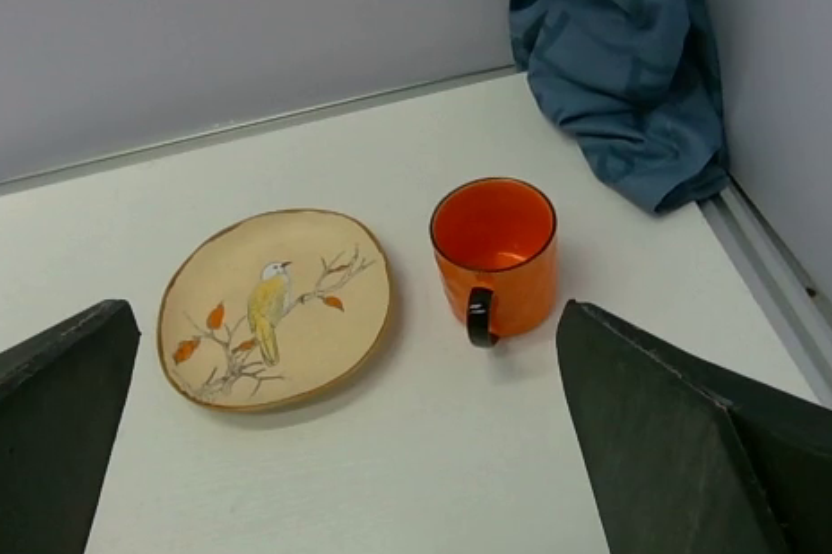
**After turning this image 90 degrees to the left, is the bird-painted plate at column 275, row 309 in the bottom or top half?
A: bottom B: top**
A

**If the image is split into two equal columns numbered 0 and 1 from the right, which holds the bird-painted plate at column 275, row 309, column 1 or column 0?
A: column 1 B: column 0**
A

